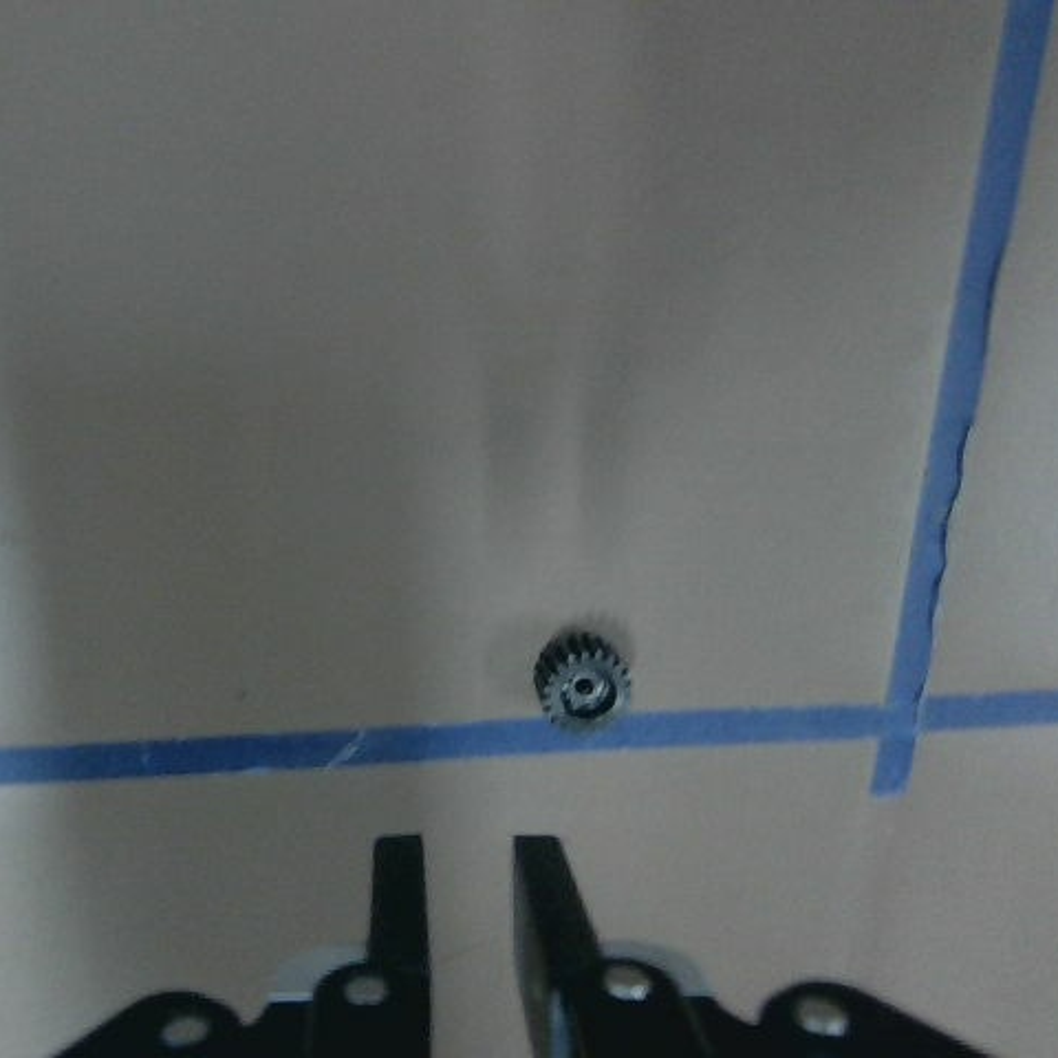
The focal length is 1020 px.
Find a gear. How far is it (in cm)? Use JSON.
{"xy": [583, 673], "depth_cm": 23.8}
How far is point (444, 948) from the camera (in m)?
0.269
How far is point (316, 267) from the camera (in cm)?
21.3
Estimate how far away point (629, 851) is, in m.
0.264
